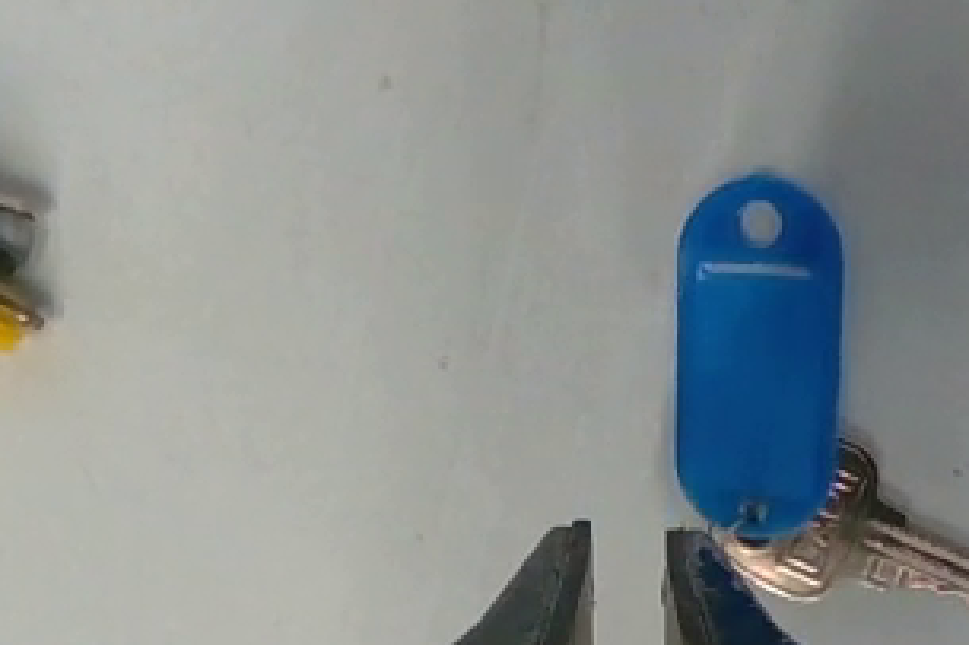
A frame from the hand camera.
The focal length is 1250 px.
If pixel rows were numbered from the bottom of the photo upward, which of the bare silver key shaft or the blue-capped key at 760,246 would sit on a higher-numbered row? the blue-capped key
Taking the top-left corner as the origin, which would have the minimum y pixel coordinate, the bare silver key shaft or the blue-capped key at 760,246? the blue-capped key
